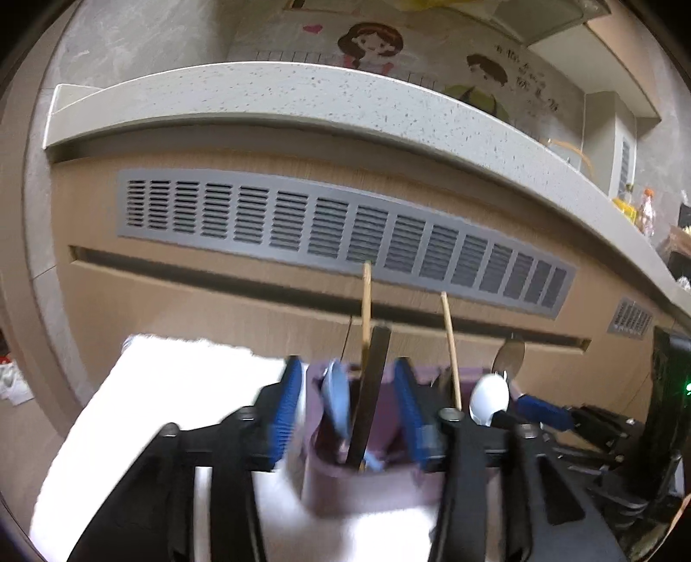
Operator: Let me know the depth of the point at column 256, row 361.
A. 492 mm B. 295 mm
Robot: B
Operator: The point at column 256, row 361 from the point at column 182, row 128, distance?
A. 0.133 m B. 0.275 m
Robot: B
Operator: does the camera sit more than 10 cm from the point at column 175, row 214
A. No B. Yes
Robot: B
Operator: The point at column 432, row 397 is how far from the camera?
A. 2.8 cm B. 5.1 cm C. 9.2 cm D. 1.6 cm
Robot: C
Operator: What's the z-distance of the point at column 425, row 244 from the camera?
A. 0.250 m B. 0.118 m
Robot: A
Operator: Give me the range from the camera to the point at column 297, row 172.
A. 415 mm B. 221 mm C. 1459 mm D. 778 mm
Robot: B
